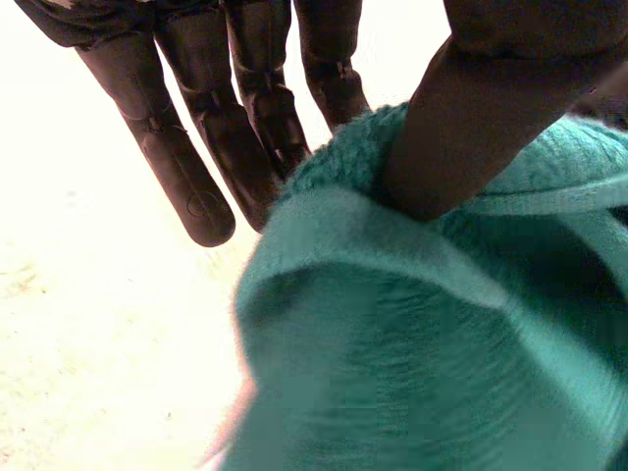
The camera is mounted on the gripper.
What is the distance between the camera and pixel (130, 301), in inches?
24.7 inches

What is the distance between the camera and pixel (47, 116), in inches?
24.3 inches

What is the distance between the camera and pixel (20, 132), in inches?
23.6 inches

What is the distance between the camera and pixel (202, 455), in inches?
24.9 inches

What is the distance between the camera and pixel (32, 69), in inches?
24.3 inches

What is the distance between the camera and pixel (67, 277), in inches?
23.6 inches

